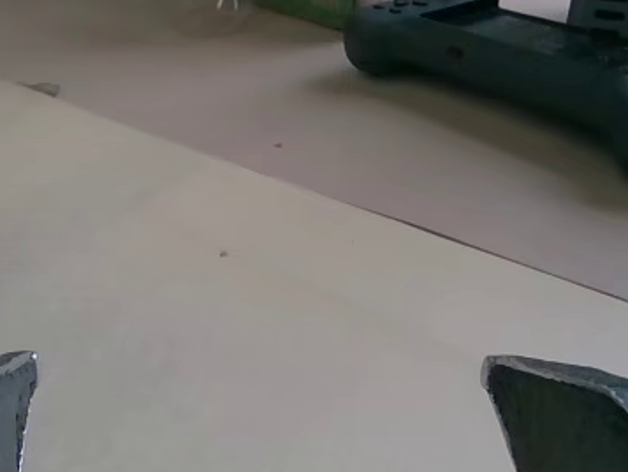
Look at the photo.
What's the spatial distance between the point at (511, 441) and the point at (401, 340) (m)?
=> I'd say 0.129 meters.
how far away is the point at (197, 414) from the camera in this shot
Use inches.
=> 8.1 inches or so.
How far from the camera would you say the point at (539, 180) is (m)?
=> The point at (539, 180) sits about 0.316 meters away.
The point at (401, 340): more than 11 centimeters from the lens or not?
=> Yes.
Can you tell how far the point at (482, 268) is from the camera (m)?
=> About 0.261 meters from the camera.
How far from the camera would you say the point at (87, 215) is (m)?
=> 0.293 meters, roughly.
